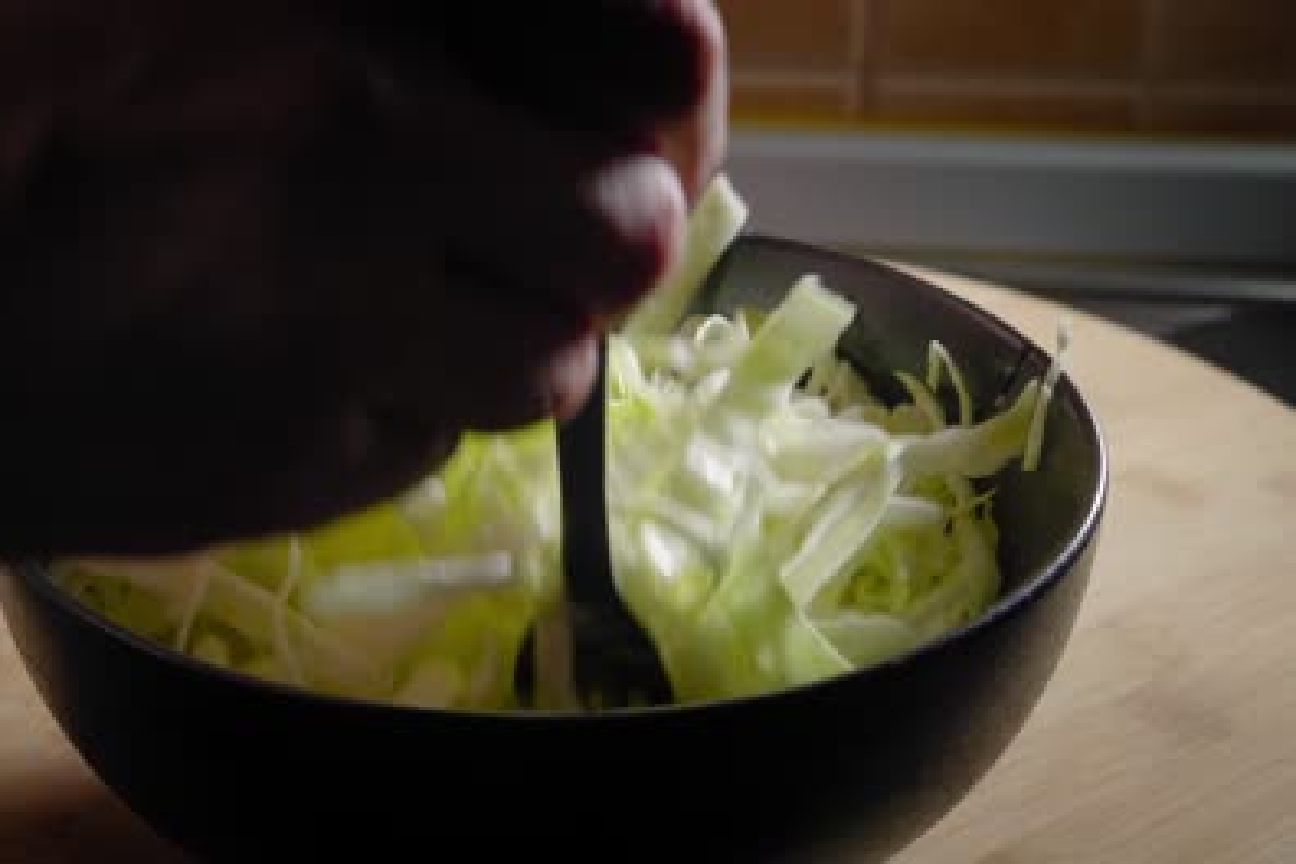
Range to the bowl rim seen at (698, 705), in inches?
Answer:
18.4
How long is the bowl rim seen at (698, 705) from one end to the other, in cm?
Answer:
16.5
